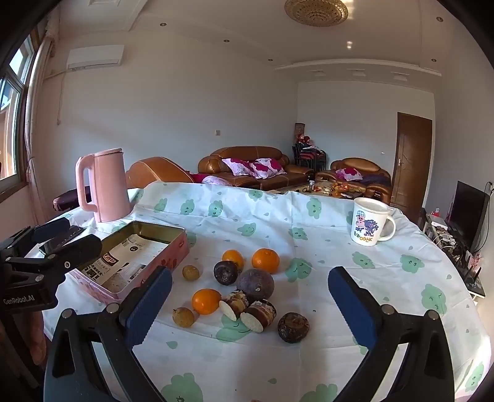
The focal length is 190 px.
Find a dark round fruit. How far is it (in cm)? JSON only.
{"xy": [225, 271], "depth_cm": 27.7}
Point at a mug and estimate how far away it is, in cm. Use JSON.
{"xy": [371, 214], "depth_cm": 35.9}
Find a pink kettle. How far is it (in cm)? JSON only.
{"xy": [110, 204], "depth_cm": 46.5}
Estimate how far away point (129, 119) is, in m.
1.91
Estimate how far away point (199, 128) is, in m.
2.72
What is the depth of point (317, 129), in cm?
418.1
